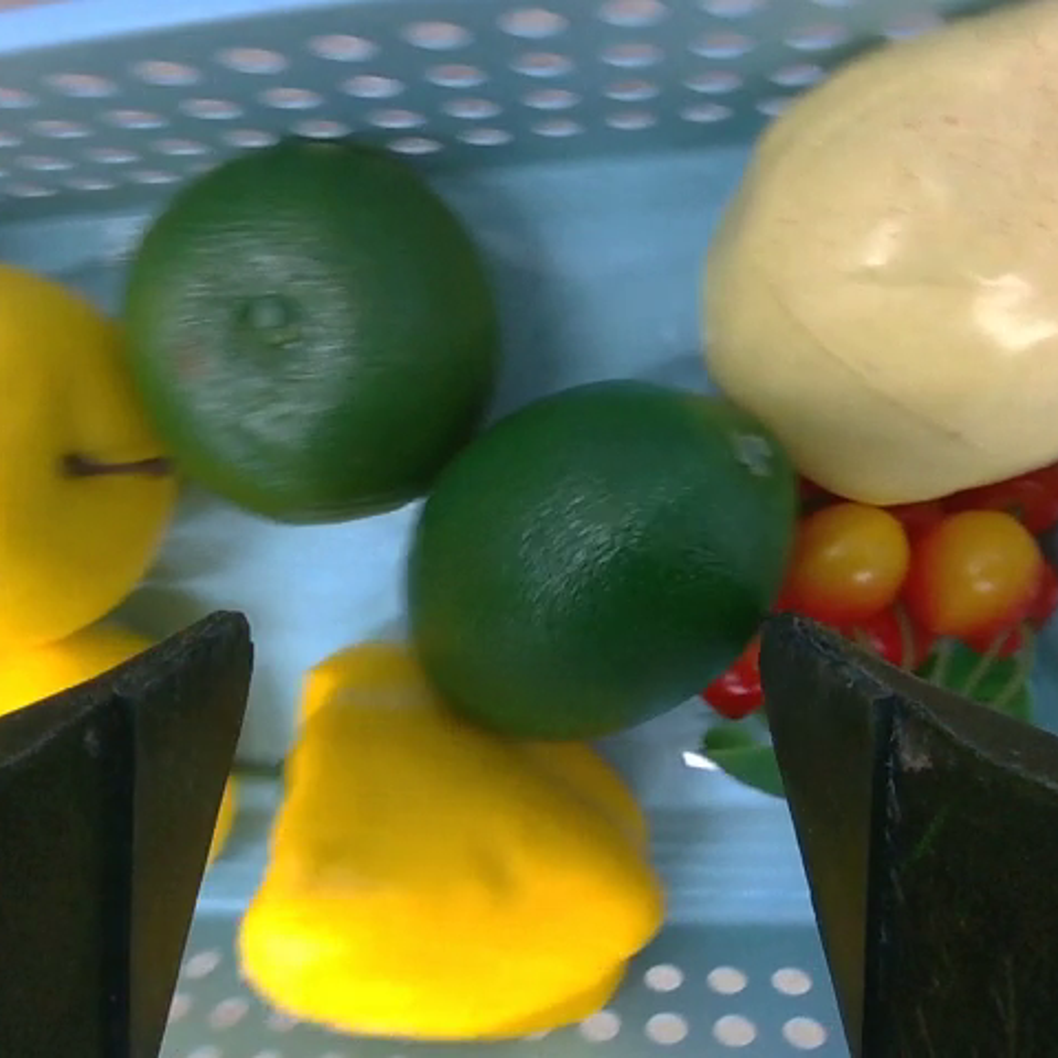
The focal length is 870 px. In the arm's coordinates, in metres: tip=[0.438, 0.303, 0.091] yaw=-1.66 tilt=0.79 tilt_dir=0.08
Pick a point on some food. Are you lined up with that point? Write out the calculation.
Food: pixel (311, 307)
Where the gripper would land, going straight down: (503, 632)
Offset right in the picture ~ -0.034 m
Offset up in the picture ~ 0.056 m
Picture right, in the arm's axes = (cos(yaw), sin(yaw)) = (cos(-1.66), sin(-1.66)) = (-0.089, -0.996)
Picture up, in the arm's axes = (-sin(yaw), cos(yaw)) = (0.996, -0.089)
Move = offset right * picture right + offset up * picture up = -0.034 * (-0.089, -0.996) + 0.056 * (0.996, -0.089) = (0.059, 0.029) m
Target = tip + move = (0.438, 0.303) + (0.059, 0.029) = (0.497, 0.332) m
Distance to move = sqrt(0.059**2 + 0.029**2) = 0.066 m
Lined up (within 0.02 m)? 0.066 >= 0.02, so no
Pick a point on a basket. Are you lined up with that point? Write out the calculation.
Basket: pixel (587, 131)
Where the gripper would land, going straight down: (503, 632)
Offset right in the picture ~ 0.011 m
Offset up in the picture ~ 0.093 m
Picture right, in the arm's axes = (cos(yaw), sin(yaw)) = (cos(-1.66), sin(-1.66)) = (-0.089, -0.996)
Picture up, in the arm's axes = (-sin(yaw), cos(yaw)) = (0.996, -0.089)
Move = offset right * picture right + offset up * picture up = 0.011 * (-0.089, -0.996) + 0.093 * (0.996, -0.089) = (0.092, -0.019) m
Target = tip + move = (0.438, 0.303) + (0.092, -0.019) = (0.530, 0.284) m
Distance to move = sqrt(0.092**2 + (-0.019)**2) = 0.094 m
Lined up (within 0.02 m)? 0.094 >= 0.02, so no
